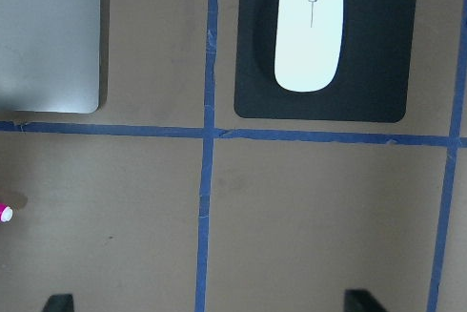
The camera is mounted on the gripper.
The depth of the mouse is 394 millimetres.
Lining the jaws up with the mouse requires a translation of 109 millimetres to the right and 155 millimetres up.
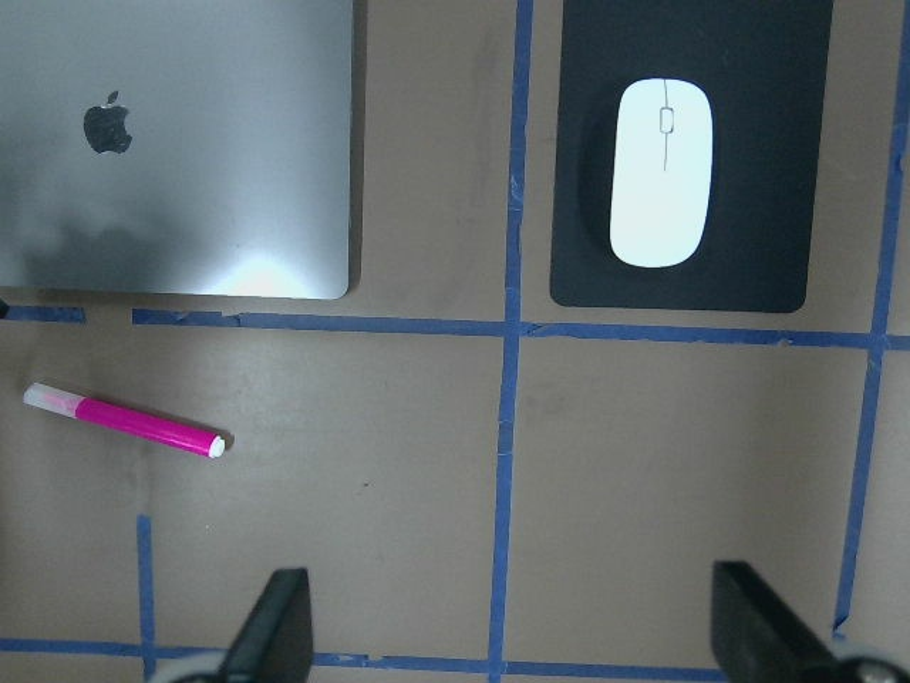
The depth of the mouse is 393 millimetres.
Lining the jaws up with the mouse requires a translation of 111 millimetres to the right and 168 millimetres up.
